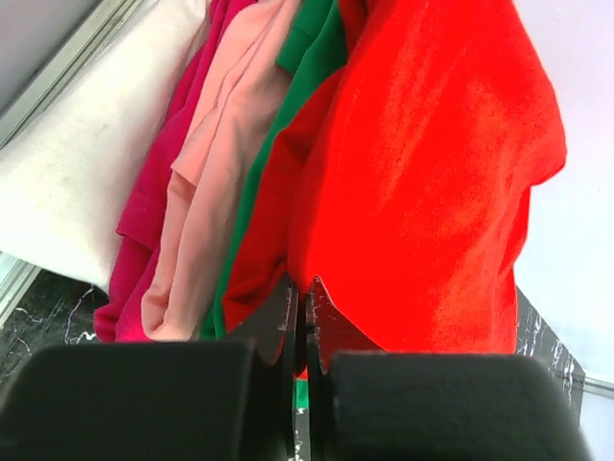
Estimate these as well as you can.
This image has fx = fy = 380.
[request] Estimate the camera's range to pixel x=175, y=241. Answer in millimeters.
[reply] About 171 millimeters
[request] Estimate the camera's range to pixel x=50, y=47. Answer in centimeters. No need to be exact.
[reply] About 21 centimeters
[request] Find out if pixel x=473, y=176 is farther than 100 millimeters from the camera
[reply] Yes
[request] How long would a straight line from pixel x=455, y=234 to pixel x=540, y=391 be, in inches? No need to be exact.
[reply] About 6 inches
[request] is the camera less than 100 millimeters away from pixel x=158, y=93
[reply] No
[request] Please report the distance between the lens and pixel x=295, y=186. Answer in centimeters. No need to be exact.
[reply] About 15 centimeters
